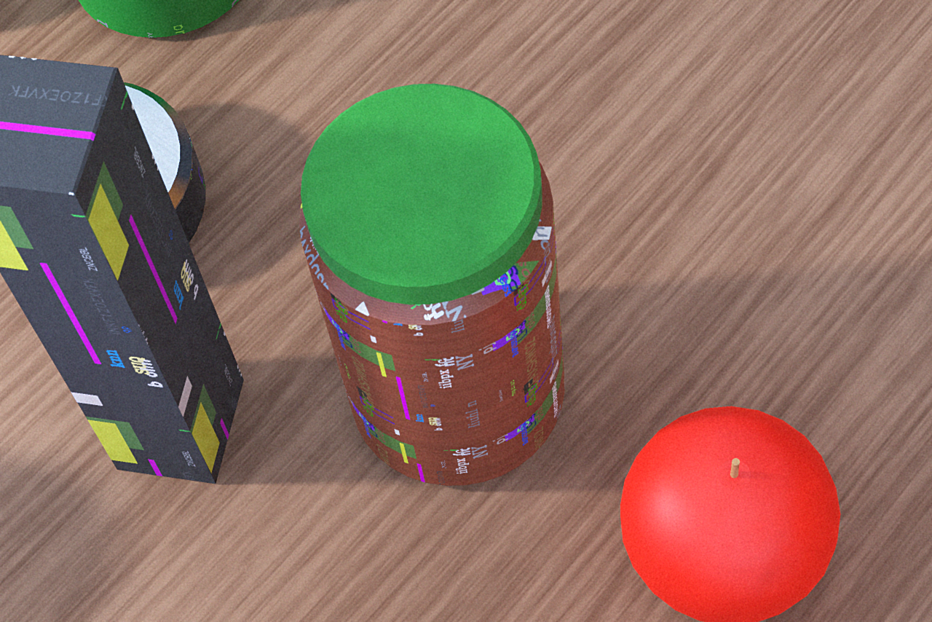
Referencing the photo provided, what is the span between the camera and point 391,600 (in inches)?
25.84

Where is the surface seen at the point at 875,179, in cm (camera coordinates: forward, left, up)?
(72.6, -16.2, 5.2)

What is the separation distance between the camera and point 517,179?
0.561 meters

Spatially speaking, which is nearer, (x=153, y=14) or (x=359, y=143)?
(x=359, y=143)

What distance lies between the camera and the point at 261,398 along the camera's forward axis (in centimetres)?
69.9

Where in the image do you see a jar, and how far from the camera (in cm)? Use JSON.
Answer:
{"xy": [437, 280], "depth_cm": 54.7}

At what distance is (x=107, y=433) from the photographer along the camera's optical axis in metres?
0.659

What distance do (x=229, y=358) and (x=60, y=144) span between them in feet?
0.585

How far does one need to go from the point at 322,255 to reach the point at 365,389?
74mm

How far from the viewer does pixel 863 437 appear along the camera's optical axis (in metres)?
0.673

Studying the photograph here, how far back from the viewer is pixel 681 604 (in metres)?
0.610

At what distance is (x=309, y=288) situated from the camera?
721 millimetres

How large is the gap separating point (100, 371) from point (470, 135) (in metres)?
0.149

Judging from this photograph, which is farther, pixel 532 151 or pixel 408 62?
pixel 408 62

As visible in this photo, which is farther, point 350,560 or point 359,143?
point 350,560

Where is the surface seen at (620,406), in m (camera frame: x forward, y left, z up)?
(0.686, -0.058, -0.036)

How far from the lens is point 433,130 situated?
0.572 meters

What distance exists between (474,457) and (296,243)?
0.134 metres
